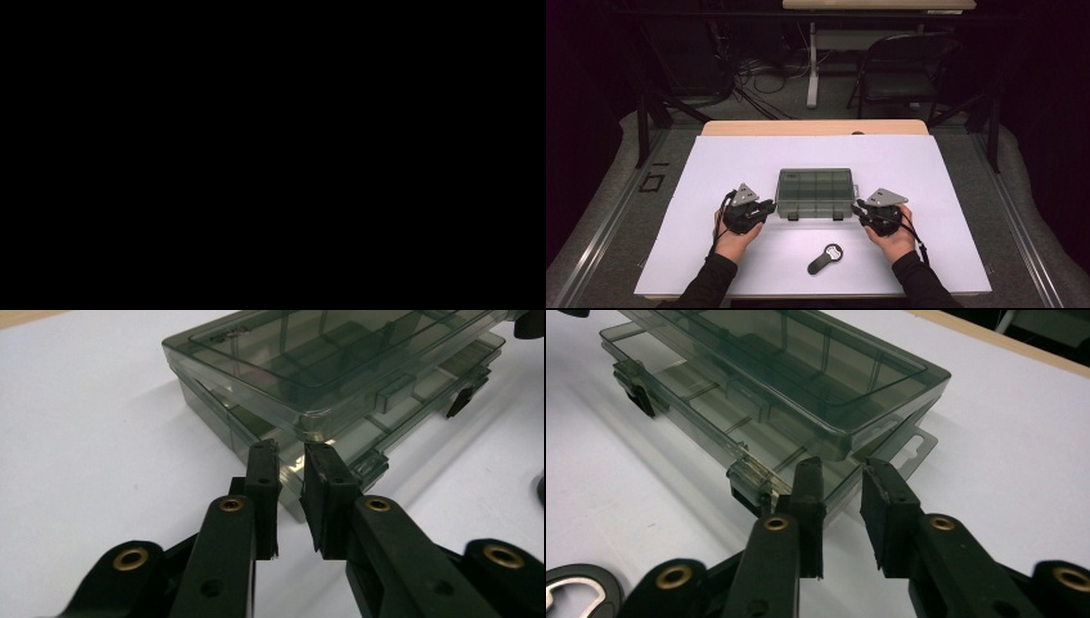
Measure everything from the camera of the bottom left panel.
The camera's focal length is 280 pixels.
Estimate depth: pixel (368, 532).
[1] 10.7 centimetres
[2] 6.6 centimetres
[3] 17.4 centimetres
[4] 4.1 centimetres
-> 2
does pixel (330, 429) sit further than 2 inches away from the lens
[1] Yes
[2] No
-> 1
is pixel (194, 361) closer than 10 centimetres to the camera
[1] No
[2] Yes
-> 1
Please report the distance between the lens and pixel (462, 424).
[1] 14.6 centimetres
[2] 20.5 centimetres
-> 2
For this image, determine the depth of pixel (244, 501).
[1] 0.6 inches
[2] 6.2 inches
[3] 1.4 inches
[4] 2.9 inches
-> 4
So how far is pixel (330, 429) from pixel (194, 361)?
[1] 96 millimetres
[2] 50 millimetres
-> 1
